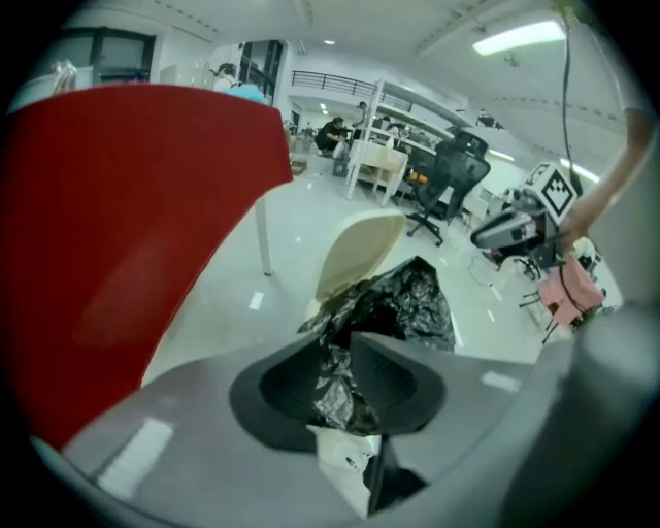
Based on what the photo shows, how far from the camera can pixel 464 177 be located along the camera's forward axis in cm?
104.1

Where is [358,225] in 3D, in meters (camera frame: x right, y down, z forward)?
(0.037, -0.045, 0.207)

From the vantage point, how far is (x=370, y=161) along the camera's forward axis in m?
1.65

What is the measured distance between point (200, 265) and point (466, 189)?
1.87m

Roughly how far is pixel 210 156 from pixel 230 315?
69.2cm

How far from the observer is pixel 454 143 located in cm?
93.0

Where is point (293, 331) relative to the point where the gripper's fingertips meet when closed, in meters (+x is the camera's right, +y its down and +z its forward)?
(-0.181, 0.284, 0.556)

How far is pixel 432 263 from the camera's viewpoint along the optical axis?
4.330ft

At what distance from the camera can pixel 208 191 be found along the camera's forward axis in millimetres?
216

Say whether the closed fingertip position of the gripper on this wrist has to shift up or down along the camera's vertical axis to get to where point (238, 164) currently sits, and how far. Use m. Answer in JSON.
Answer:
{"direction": "up", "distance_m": 0.258}

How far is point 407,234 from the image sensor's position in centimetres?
162.9

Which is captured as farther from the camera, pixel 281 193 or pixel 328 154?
pixel 328 154

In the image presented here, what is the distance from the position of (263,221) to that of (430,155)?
296.8 cm

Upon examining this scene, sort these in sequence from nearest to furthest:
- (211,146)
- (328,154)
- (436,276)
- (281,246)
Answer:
(211,146) → (436,276) → (281,246) → (328,154)

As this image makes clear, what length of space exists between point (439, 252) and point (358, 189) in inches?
66.67

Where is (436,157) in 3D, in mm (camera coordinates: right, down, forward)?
(969, -930, 1112)

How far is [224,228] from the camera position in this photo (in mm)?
301

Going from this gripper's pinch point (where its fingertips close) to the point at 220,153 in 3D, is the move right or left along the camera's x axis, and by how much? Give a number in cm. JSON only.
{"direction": "left", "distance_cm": 20.5}

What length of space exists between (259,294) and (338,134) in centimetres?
354.3

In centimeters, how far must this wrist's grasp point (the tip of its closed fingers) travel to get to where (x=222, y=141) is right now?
34.4

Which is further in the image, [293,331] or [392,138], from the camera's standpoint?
[392,138]

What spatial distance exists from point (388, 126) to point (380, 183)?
1.02 meters

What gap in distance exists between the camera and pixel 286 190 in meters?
1.90

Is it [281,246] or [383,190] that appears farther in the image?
[383,190]

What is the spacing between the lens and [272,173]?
46.1 cm

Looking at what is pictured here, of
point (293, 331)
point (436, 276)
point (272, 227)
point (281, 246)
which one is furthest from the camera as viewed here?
point (272, 227)

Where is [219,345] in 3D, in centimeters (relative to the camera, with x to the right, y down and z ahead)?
(-47.9, 37.6, 52.9)
